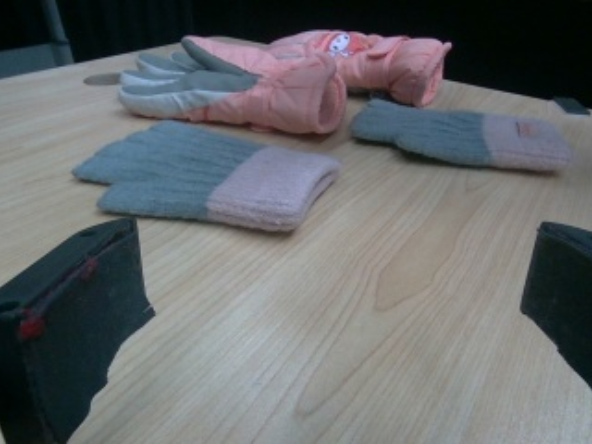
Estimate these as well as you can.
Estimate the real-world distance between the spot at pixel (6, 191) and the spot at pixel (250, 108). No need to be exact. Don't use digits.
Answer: seventeen centimetres
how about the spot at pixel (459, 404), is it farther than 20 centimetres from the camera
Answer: no
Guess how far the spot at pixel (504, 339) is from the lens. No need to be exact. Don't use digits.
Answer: sixteen centimetres
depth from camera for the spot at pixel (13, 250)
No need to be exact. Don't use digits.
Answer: twenty centimetres
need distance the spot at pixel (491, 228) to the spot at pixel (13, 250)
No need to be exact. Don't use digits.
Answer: twenty-five centimetres
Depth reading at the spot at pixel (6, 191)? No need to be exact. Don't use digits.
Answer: twenty-four centimetres
